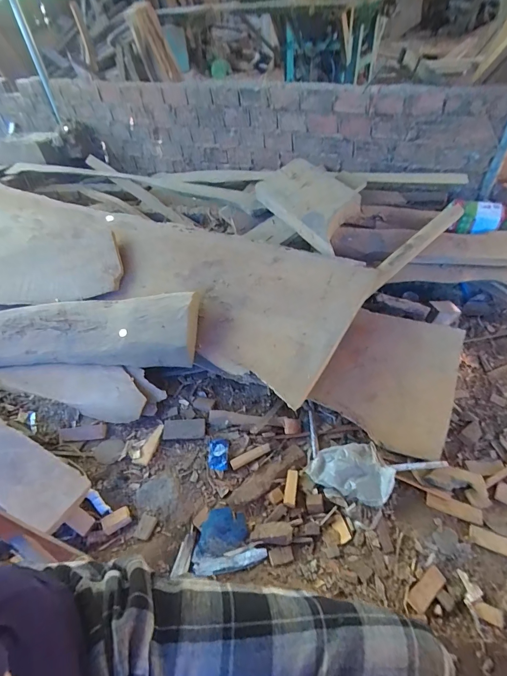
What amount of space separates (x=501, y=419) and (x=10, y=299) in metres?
2.029

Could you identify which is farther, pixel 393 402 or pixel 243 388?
pixel 243 388

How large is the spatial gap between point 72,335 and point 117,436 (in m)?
0.458

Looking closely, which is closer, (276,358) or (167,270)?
(276,358)

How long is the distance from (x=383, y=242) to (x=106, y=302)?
1229 mm

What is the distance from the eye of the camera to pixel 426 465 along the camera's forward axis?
1.023 metres

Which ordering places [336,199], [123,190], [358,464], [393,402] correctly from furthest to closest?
[123,190] → [336,199] → [393,402] → [358,464]

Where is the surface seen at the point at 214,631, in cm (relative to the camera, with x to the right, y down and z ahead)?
(-3.9, 29.2, 34.6)

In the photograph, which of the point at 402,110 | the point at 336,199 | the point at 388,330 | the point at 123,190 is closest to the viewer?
the point at 388,330

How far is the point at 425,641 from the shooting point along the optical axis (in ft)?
1.175

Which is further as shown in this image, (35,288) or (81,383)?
(35,288)

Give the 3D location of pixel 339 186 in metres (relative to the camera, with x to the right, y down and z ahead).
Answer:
(0.403, -0.707, 1.629)

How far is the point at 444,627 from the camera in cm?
80.7

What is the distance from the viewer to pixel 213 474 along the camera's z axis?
1088 millimetres

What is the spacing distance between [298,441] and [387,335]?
497mm

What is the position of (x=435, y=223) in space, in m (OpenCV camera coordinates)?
(0.769, -0.484, 1.469)

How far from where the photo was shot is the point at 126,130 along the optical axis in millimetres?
2289

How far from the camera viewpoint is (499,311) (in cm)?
152.5

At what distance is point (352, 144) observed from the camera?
190.0 centimetres

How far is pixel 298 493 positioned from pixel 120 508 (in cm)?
53.5

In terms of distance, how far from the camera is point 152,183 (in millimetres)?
2198

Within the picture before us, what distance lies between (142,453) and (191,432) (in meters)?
0.174

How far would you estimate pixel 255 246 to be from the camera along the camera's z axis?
4.944 ft
